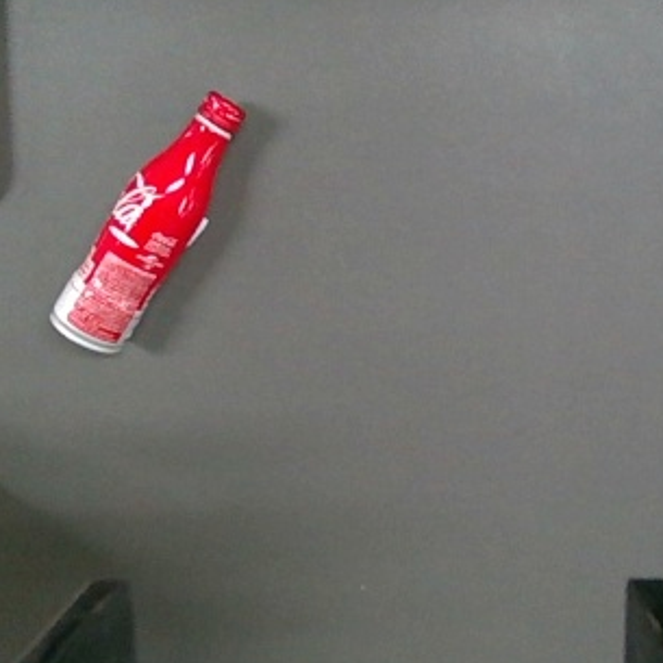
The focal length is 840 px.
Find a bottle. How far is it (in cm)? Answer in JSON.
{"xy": [159, 220], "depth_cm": 52.9}
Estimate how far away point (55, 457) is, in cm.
60.2
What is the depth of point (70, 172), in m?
0.576
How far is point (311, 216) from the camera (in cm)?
58.4
